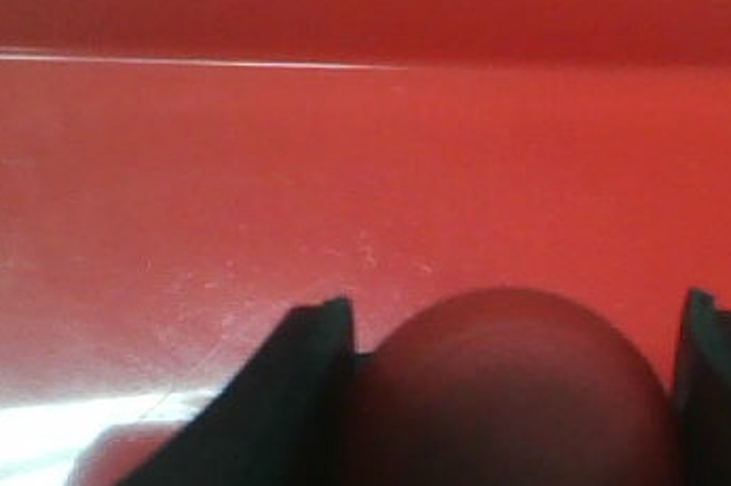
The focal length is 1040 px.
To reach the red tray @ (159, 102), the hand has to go left.
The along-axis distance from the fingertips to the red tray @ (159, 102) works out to 0.072 meters.
